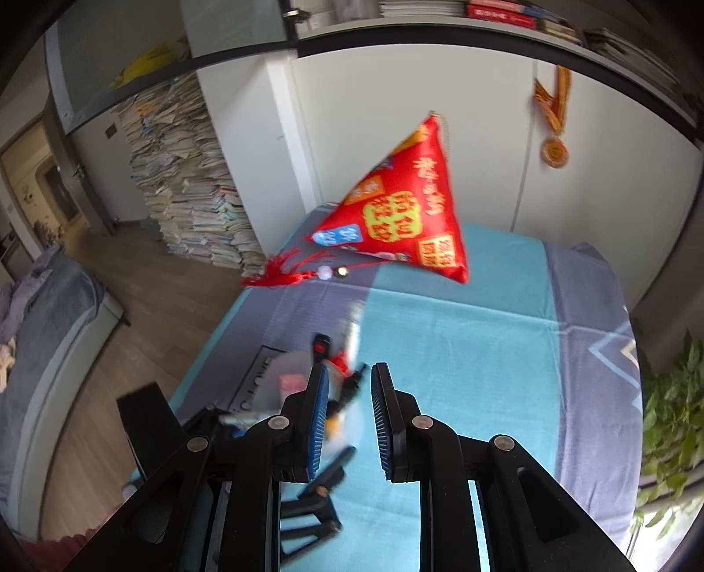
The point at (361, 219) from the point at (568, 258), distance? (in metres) 0.348
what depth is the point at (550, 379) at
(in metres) 0.231
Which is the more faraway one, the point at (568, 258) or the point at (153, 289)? point at (153, 289)
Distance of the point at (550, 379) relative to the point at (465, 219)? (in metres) 0.482
